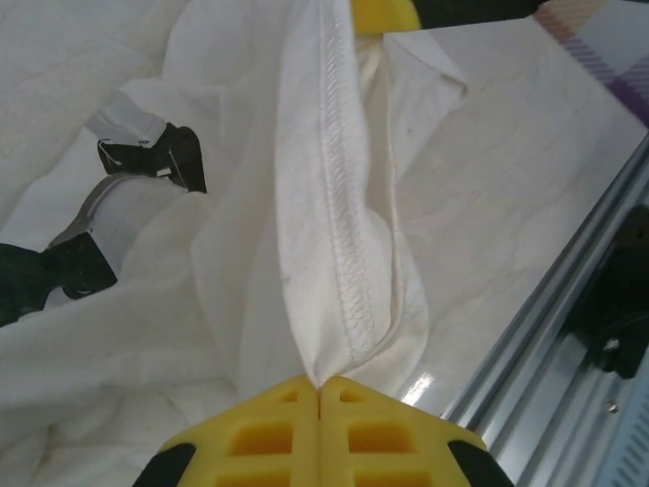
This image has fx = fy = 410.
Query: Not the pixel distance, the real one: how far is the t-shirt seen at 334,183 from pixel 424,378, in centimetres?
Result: It comes to 23 cm.
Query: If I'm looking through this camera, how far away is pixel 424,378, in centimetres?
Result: Estimated at 29 cm.
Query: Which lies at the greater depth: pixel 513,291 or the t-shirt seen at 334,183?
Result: Pixel 513,291 lies farther out.
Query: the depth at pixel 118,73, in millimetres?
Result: About 311 mm.
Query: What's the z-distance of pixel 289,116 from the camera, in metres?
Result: Estimated at 0.11 m.
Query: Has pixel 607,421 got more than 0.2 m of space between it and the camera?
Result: Yes.
